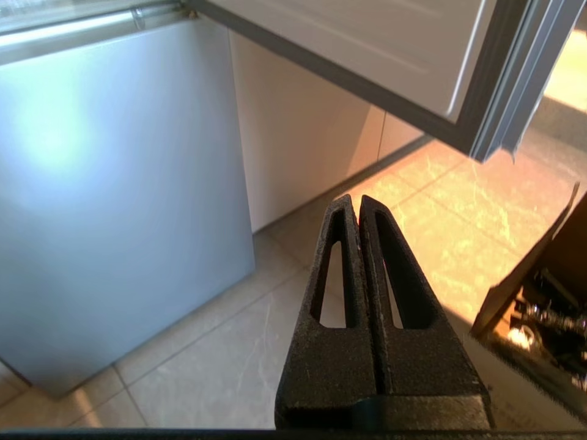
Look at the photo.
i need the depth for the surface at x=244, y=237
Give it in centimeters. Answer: Roughly 108.8 cm
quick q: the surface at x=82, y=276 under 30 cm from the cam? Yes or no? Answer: No
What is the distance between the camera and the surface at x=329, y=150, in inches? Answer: Roughly 48.8 in
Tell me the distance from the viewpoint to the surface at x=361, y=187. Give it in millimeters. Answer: Roughly 1497 mm
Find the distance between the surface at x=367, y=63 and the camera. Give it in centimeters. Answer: Roughly 43.0 cm
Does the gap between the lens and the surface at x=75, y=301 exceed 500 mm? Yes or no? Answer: Yes
